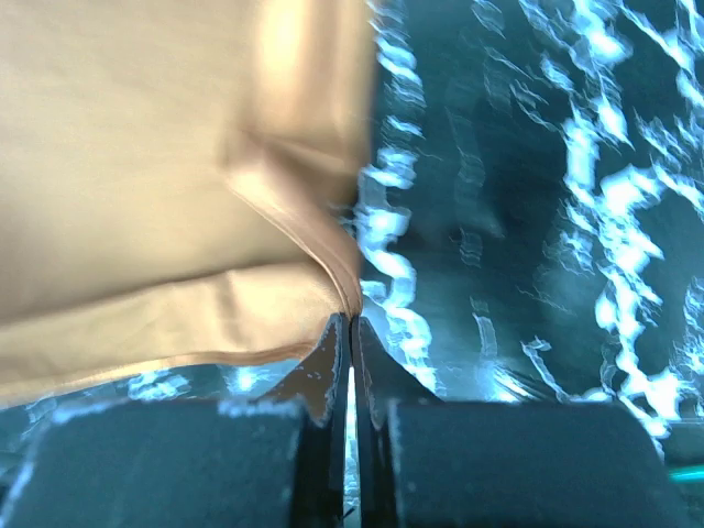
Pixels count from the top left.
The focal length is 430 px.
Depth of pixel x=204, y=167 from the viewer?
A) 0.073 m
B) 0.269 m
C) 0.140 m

B)

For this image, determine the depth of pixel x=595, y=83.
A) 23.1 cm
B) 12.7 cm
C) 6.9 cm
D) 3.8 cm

A)

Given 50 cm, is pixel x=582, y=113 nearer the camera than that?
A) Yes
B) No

A)

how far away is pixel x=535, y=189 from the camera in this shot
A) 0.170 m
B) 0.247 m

B)

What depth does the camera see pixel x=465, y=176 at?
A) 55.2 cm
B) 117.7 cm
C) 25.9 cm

C)

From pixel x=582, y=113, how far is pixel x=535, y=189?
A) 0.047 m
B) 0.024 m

A)

